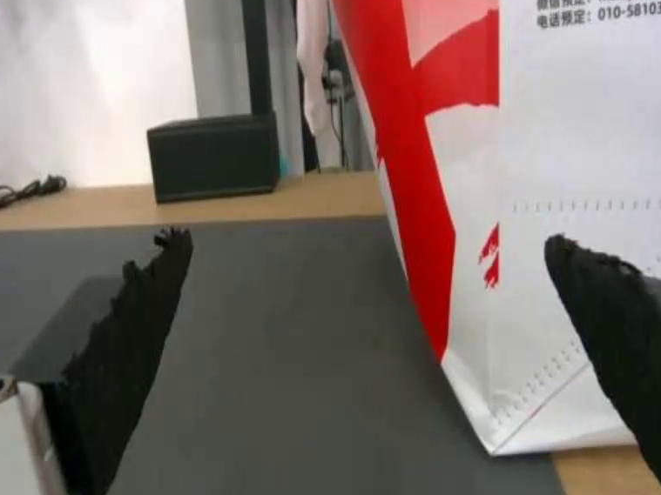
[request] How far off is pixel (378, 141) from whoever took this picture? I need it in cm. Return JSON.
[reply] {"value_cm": 25.6}
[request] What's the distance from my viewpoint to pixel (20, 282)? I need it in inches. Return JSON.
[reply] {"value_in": 19.0}
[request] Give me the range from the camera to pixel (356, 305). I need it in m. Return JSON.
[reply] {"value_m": 0.371}
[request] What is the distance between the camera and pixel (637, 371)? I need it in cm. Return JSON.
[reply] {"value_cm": 9.1}
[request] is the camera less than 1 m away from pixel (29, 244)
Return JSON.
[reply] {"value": true}
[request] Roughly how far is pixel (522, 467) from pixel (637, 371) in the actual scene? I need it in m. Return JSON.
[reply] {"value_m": 0.144}
